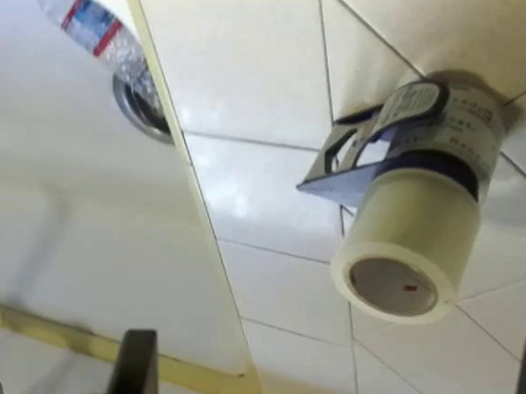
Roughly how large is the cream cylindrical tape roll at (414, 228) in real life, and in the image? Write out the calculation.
Physical size ≈ 11.9 cm
Edges: (356, 305), (431, 73)
Size in the image = sqrt((431 - 356)^2 + (305 - 73)^2) = 244 px
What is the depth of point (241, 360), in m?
0.747
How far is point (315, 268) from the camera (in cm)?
50.9
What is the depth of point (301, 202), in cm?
45.8
